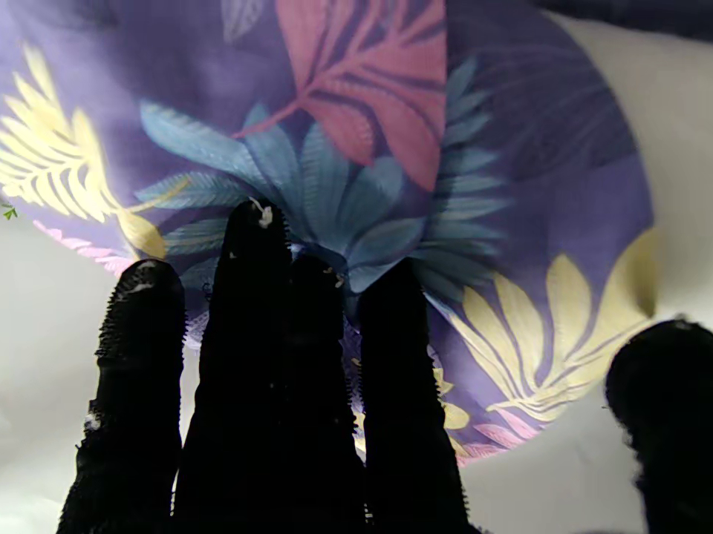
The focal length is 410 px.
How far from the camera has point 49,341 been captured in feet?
1.718

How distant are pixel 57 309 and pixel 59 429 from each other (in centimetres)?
16.5

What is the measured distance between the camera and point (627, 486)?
0.760 meters

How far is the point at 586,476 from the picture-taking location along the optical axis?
759 mm

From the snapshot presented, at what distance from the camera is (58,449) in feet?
1.621

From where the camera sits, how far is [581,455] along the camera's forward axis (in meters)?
0.773

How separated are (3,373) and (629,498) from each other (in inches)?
40.10

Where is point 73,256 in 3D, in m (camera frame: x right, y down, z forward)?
(-0.420, -0.015, 0.556)

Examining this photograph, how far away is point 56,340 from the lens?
52.6 centimetres

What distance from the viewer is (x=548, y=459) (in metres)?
0.763

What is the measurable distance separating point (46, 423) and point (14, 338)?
0.419ft

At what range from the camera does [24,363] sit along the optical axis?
1.669 feet

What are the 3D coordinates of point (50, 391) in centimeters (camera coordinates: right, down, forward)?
(-42.2, 17.3, 50.9)

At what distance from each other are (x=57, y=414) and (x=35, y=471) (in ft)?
0.240

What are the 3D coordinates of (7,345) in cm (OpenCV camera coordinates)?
(-48.5, 10.9, 50.6)

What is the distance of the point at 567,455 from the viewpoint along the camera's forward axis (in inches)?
30.31

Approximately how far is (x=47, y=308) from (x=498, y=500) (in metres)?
0.790
